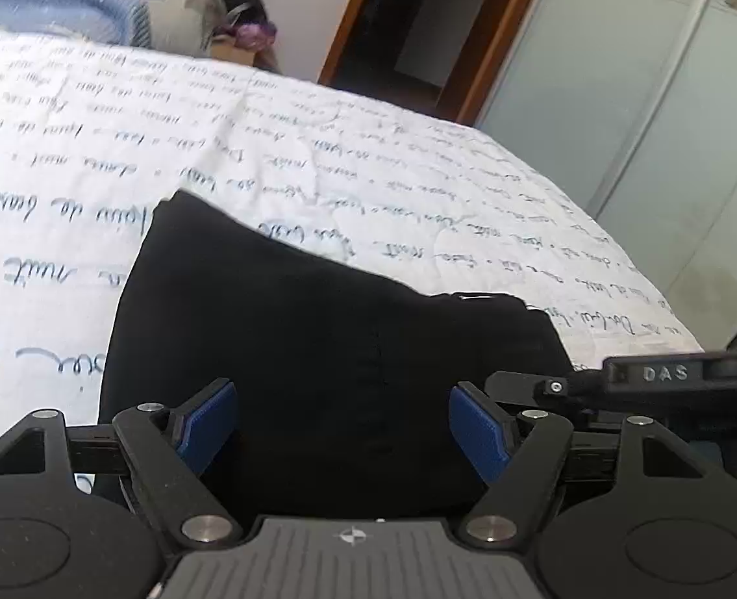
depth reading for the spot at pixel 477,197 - 58.6 cm
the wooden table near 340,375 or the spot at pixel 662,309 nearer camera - not in frame
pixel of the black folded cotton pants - 318,345
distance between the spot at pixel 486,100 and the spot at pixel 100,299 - 175.8 cm
